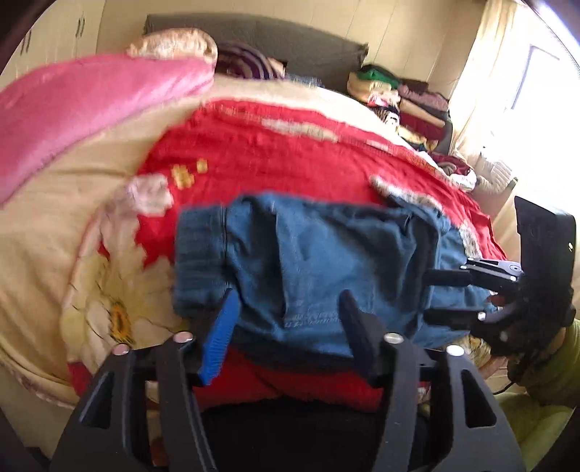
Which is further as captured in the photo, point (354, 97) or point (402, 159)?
point (354, 97)

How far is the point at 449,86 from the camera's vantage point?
1369 millimetres

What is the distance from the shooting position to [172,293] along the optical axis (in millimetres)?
157

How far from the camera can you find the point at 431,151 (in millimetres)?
1598

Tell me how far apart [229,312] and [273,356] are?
6.0 centimetres

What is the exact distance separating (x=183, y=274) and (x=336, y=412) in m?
0.17

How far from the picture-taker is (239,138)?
34.6cm

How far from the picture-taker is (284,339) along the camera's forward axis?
133 millimetres

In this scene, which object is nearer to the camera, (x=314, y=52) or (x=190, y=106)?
(x=190, y=106)

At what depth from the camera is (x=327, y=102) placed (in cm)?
105.1

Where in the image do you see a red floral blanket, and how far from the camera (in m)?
[276, 153], 0.356 m

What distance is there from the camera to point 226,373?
0.14 meters

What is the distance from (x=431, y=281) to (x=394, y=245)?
0.06m

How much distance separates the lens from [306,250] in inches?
7.23

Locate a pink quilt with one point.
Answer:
(91,102)

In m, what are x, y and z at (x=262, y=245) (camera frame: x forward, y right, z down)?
(0.164, -0.019, 0.004)

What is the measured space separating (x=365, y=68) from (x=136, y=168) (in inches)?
80.83

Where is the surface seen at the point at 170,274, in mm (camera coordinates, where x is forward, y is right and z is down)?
(164, -98, 29)

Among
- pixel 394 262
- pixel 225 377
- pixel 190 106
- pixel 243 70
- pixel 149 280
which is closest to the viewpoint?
pixel 225 377
